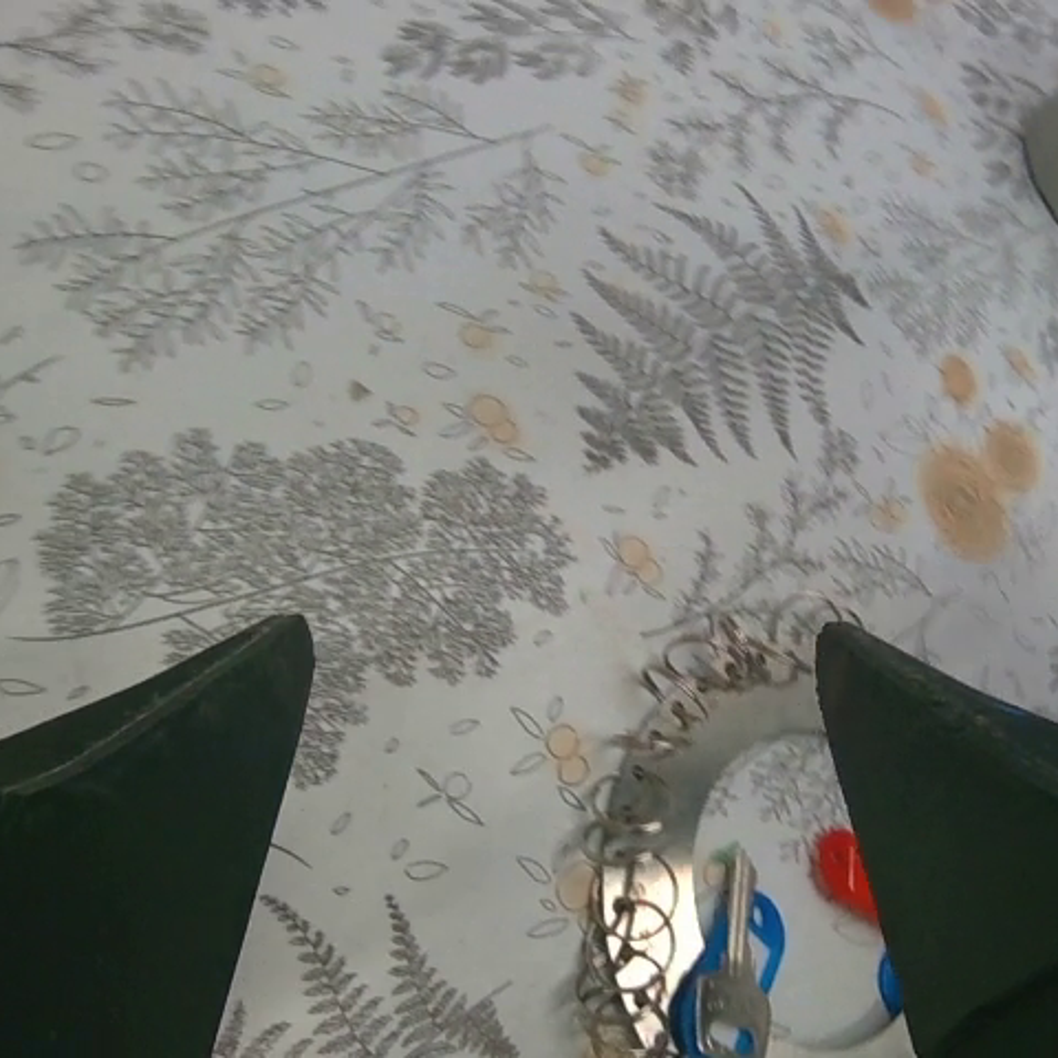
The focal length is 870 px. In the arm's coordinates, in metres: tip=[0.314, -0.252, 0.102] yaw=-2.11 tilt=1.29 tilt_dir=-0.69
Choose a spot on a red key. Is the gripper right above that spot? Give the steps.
Red key: at (843, 880)
Where the gripper would land: (415, 715)
Error right in the image ≈ 0.133 m
Error up in the image ≈ -0.038 m
Image right, in the arm's axes = (cos(yaw), sin(yaw)) = (cos(-2.11), sin(-2.11)) = (-0.513, -0.858)
Image up, in the arm's axes = (-sin(yaw), cos(yaw)) = (0.858, -0.513)
Move = error right × image right + error up × image up = 0.133 × (-0.513, -0.858) + (-0.038) × (0.858, -0.513) = (-0.101, -0.095) m
Goal = tip + move = (0.314, -0.252) + (-0.101, -0.095) = (0.213, -0.347) m
Distance to move = √((-0.101)² + (-0.095)²) = 0.139 m
Lined up (within 0.02 m)? 0.139 ≥ 0.02, so no
